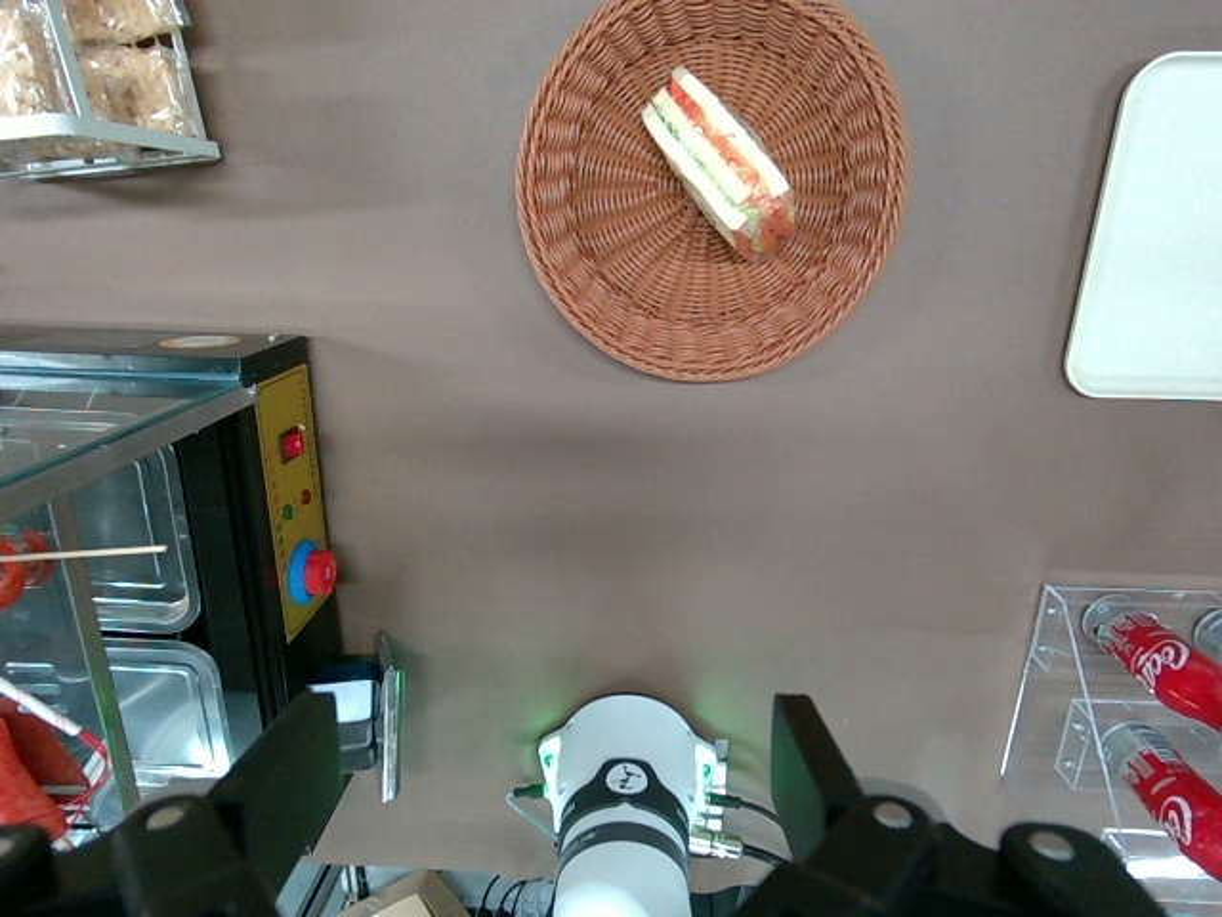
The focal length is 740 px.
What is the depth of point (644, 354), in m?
0.612
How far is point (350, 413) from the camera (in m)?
0.690
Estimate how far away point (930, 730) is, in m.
0.772
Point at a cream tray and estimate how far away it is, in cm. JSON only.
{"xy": [1165, 230], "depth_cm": 60.2}
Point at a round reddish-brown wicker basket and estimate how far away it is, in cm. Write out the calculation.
Position in the image: (594, 251)
Opposite edges: (516, 191), (907, 191)
Size in pixels = 907 - 516 = 391 px
Actual size ~ 29.5 cm
Distance = focal length * actual size / size in pixels = 740 * 29.5 / 391 = 55.8 cm
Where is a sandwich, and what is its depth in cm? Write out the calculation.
Position in the image: (720, 161)
Opposite edges: (685, 188), (757, 137)
Size in pixels = sqrt((757 - 685)**2 + (188 - 137)**2) = 88 px
Actual size ~ 5.8 cm
Distance = focal length * actual size / size in pixels = 740 * 5.8 / 88 = 48.8 cm
